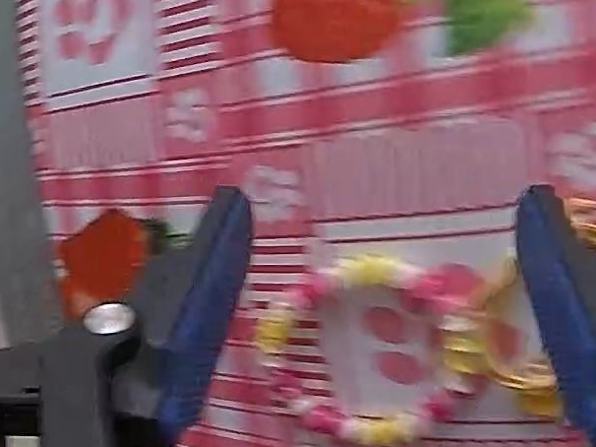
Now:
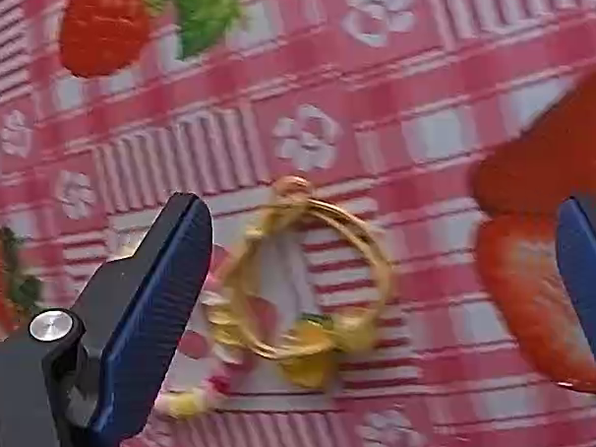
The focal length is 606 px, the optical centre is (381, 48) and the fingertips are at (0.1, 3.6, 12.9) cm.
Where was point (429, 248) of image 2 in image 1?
out of view
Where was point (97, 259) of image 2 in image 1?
[292, 268]
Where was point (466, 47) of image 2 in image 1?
out of view
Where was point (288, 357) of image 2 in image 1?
[536, 388]
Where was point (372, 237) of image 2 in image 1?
out of view
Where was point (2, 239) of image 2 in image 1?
[151, 233]
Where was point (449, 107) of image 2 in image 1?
out of view
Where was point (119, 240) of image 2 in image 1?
[328, 251]
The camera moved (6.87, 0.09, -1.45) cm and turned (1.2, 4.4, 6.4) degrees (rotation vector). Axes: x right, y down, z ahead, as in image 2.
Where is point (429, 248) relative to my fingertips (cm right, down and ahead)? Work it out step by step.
Match in image 1: out of view, so can't triangulate
Estimated depth ≈ 15.7 cm
Right of the camera ≈ 1.3 cm
Down from the camera ≈ 5.4 cm
Offset = (right, down, depth) - fingertips = (1.3, 5.4, 15.7) - (0.1, 3.6, 12.9) = (1.2, 1.8, 2.8) cm
Between the fingers? no
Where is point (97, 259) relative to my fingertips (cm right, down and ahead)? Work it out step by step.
Match in image 1: (292, 268)
Lens distortion: too large to triangulate
Estimated depth ≈ 19.3 cm
Right of the camera ≈ -10.3 cm
Down from the camera ≈ 7.6 cm
Offset = (right, down, depth) - fingertips = (-10.3, 7.6, 19.3) - (0.1, 3.6, 12.9) = (-10.4, 4.0, 6.4) cm
Between the fingers? no
